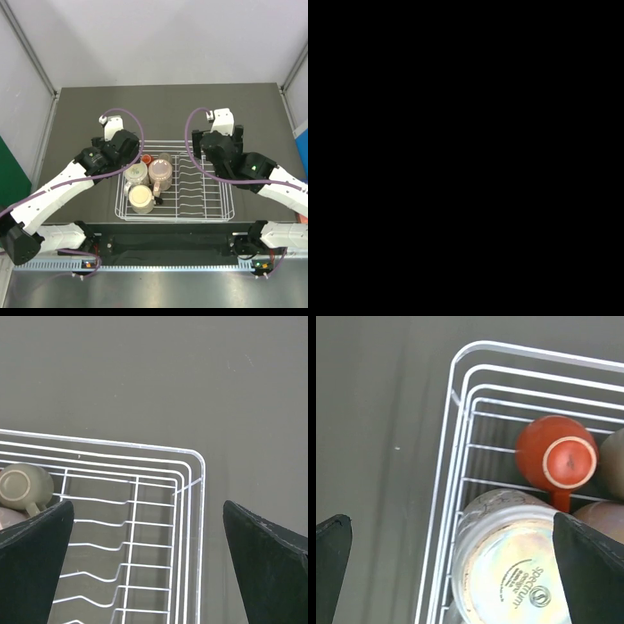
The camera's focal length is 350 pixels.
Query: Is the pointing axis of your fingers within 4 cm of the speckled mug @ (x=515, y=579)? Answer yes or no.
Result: No
